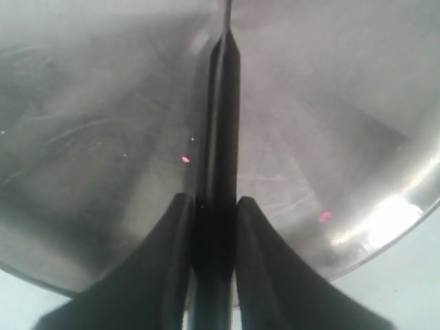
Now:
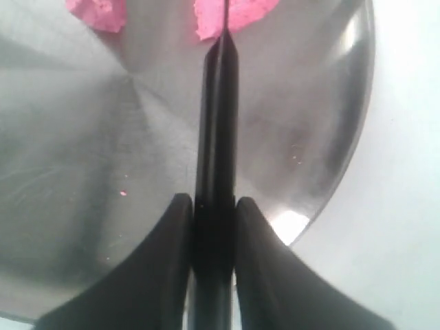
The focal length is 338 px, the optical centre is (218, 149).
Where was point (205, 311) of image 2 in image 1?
moved
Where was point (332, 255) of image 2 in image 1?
[415, 263]
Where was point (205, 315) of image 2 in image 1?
moved
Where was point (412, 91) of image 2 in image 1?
out of view
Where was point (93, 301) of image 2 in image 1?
on the gripper
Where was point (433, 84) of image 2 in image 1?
out of view
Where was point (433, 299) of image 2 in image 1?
out of view
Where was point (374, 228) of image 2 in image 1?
out of view
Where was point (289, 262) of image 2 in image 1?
on the gripper
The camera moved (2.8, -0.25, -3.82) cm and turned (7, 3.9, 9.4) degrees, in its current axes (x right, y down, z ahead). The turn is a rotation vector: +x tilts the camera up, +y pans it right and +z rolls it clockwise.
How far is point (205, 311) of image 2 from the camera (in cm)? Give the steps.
Match in image 1: it moved, so can't triangulate
Estimated depth ~ 10.8 cm
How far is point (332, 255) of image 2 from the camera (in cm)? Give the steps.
Match in image 1: (415, 263)
Lens distortion: small
With the camera's turn undone = (415, 263) rotated by (-7, -3.9, -9.4) degrees = (412, 273)
Parallax in x = 412 - 332 = 80 px
Pixels from centre = 412 - 218 = 194 px
Depth = (focal length * move right - pixels from centre * move ahead) / parallax = (338 * 2.8 - 194 * (-3.82)) / 80 = (946.4 - (-741.08)) / 80 = 1687.48 / 80 = 21.1 cm
